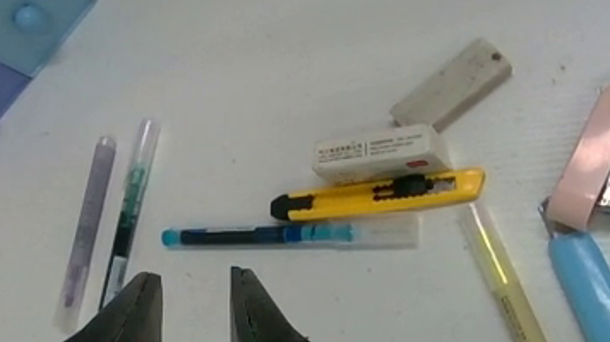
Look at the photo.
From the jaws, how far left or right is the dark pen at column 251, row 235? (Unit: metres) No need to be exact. 0.02 metres to the right
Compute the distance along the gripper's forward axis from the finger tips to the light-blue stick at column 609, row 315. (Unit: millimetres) About 49 millimetres
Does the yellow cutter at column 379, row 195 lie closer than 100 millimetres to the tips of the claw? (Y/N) N
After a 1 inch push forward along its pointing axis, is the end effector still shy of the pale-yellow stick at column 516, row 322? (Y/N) Y
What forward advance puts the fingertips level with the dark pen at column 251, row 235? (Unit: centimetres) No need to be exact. About 13 centimetres
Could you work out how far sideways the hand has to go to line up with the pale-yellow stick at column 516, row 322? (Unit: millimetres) 127 millimetres to the right
